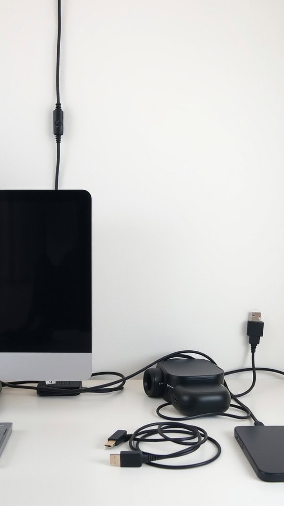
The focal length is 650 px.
Question: What's the as-the-crow-flies distance from the black power cable at column 163, row 436 to the black charging case at column 200, row 399? (in centimetres)
Answer: 10 cm

Question: How much distance separates the camera from the black usb plug at column 255, row 329? (in centimetres)
Answer: 103 cm

Question: What's the camera's distance to the black charging case? (in centimetres)
Answer: 86 cm

Question: Please verify whether the lens is less than 36 cm from the black power cable at column 163, row 436.
Answer: No

Question: Can you see whether the black electronic device at column 188, row 385 or pixel column 216, row 101 is farther from the camera?
Answer: Pixel column 216, row 101

Question: Is pixel column 129, row 350 or pixel column 54, row 330 the nearer one?
Answer: Pixel column 54, row 330

Question: From this vantage point, how far off is pixel column 152, row 383? (in centimetres)
Answer: 92 cm

Question: In three-dimensional space, how far apart are the black electronic device at column 188, row 385 and pixel column 152, row 383? (in centimetres)
Answer: 6 cm

